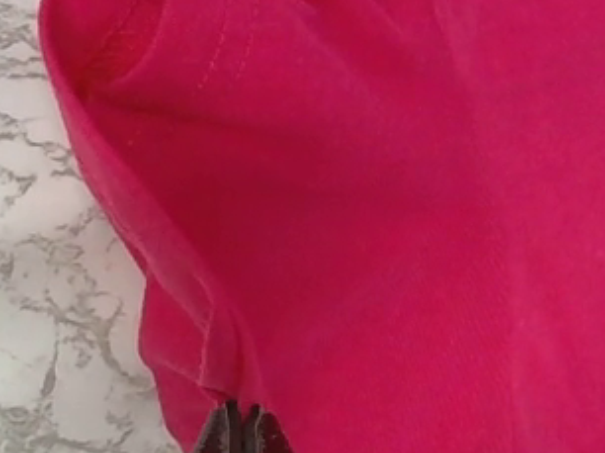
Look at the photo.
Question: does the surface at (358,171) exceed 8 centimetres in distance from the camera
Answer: Yes.

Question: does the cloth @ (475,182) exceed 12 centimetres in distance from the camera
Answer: Yes.

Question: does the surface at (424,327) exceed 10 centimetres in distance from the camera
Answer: Yes.

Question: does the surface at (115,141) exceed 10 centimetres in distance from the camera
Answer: Yes.

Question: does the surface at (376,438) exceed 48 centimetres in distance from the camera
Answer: No.

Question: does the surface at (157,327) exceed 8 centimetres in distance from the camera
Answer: Yes.

